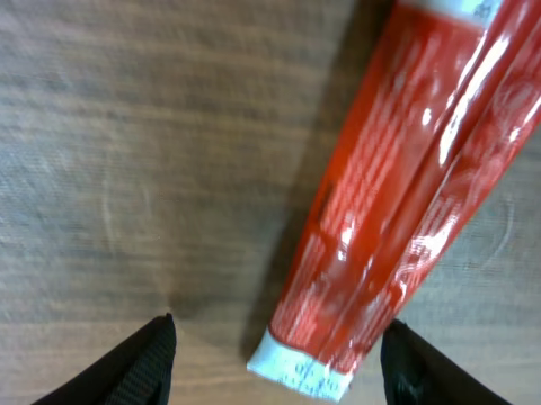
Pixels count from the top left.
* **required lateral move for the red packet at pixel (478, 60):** right
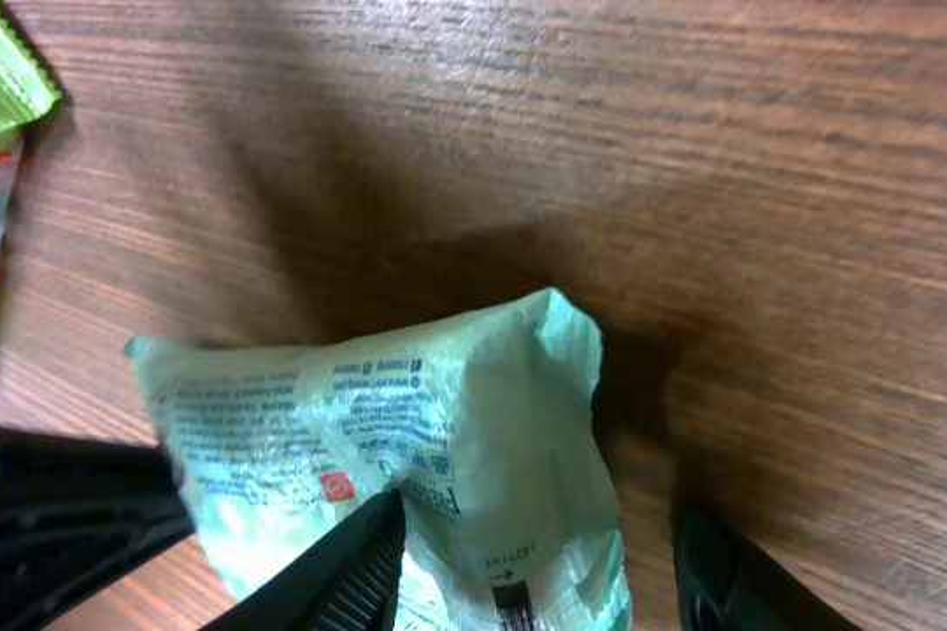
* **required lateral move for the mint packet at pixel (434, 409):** left
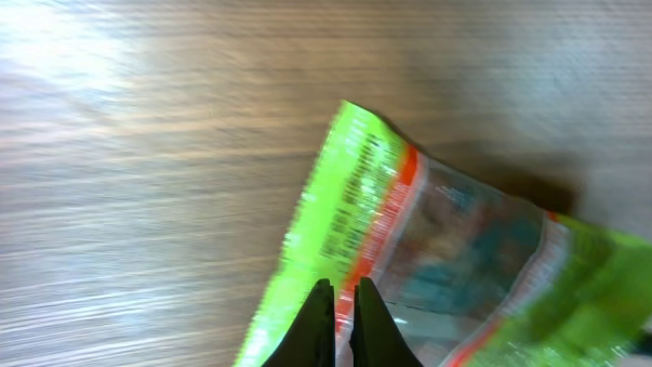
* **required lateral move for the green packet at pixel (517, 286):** right
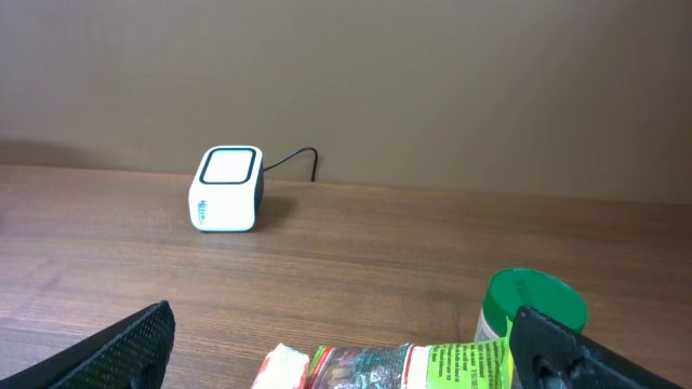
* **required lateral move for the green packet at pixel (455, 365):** right
